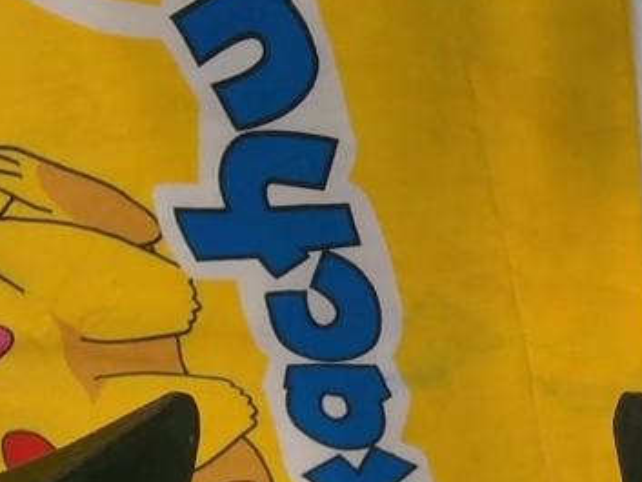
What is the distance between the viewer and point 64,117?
269mm

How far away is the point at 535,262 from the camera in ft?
0.77

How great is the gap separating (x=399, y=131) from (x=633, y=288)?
0.09 meters

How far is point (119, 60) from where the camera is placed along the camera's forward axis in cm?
25.3

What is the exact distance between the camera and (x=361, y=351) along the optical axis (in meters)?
0.27

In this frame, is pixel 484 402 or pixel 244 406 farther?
pixel 244 406

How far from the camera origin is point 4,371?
33.3cm

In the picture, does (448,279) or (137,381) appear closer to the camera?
(448,279)

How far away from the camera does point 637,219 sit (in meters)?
0.22

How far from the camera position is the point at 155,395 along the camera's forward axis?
0.31 meters

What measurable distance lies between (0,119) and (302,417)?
15.8 centimetres

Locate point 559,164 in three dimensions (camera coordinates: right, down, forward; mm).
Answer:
(75, -24, 218)

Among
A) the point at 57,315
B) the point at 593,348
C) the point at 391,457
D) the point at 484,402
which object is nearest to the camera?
the point at 593,348

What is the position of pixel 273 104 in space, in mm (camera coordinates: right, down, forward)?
(-14, -44, 241)

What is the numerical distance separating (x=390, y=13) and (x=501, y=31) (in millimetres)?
34

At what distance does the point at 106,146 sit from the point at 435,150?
0.389 feet

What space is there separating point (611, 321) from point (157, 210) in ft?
0.55

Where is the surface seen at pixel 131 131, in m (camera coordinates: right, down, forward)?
(-0.064, -0.037, 0.263)

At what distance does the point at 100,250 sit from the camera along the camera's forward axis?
28.9cm

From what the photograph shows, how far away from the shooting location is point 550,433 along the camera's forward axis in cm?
26.1

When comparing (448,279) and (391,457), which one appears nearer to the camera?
(448,279)

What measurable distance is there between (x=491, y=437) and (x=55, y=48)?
0.688ft

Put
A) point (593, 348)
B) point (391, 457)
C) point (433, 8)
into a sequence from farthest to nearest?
point (391, 457), point (593, 348), point (433, 8)
